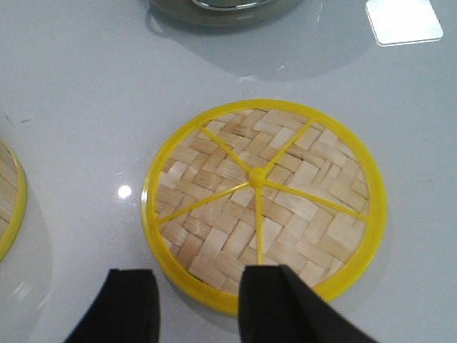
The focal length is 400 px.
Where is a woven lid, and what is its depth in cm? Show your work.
Position in the image: (261, 180)
Edge pixels: (143, 221), (382, 185)
Size in the image = √((382 - 143)² + (221 - 185)²) = 242 px
True size ≈ 21.7 cm
Depth = focal length · true size / size in the image = 400 · 21.7 / 242 = 35.9 cm
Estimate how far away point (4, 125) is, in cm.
47.2
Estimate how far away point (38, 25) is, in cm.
55.2
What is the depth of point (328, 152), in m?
0.373
